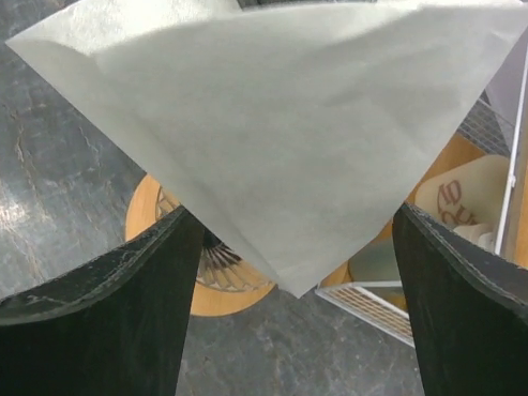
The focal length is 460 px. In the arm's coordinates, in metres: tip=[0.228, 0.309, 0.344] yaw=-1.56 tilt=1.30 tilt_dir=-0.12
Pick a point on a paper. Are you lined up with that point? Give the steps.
Paper: pixel (284, 108)
Spot straight below the gripper: (297, 212)
Offset right in the picture ≈ -0.032 m
Offset up in the picture ≈ 0.000 m
Picture right, in the arm's axes = (cos(yaw), sin(yaw)) = (cos(-1.56), sin(-1.56)) = (0.011, -1.000)
Picture up, in the arm's axes = (-sin(yaw), cos(yaw)) = (1.000, 0.011)
Move = offset right * picture right + offset up * picture up = -0.032 * (0.011, -1.000) + 0.000 * (1.000, 0.011) = (0.000, 0.032) m
Target = tip + move = (0.228, 0.309) + (0.000, 0.032) = (0.228, 0.341) m
Distance to move = sqrt(0.000^2 + 0.032^2) = 0.032 m
Lined up (within 0.02 m)? 0.032 >= 0.02, so no
